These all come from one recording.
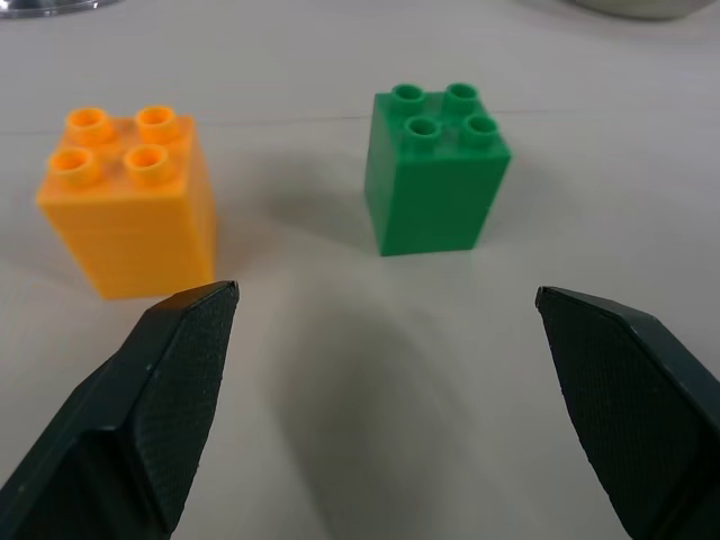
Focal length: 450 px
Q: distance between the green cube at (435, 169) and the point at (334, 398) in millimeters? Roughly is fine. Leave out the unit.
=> 67
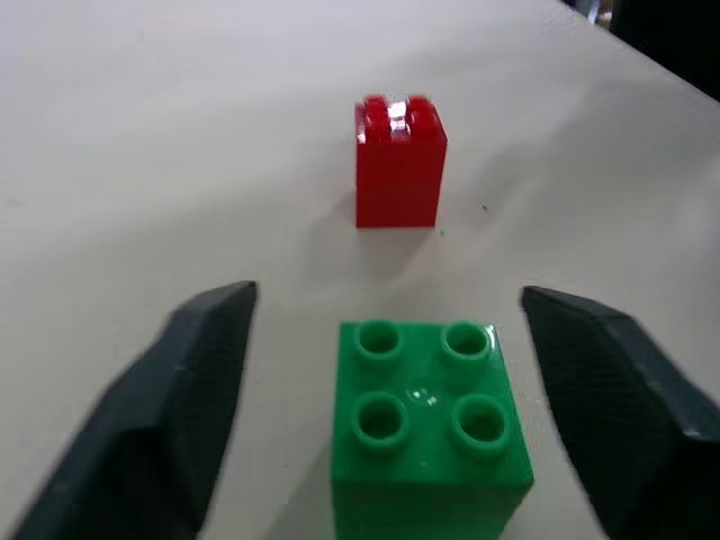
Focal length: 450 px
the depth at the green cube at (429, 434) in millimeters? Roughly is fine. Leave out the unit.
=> 77
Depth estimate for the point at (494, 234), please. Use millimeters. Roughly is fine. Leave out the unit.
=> 170
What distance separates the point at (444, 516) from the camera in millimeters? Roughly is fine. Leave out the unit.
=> 84
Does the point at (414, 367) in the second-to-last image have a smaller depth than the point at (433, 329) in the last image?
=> Nope
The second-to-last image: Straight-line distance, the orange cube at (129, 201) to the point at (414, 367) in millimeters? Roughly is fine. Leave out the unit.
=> 82
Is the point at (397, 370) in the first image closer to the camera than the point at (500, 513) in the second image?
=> Nope
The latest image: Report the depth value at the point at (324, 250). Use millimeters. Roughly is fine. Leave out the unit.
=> 166
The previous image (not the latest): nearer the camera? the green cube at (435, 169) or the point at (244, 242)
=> green cube at (435, 169)
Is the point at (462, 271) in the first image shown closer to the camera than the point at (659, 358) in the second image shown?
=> Nope
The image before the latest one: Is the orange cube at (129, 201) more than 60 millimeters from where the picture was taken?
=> Yep
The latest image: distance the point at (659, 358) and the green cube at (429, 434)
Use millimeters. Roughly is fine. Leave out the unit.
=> 39
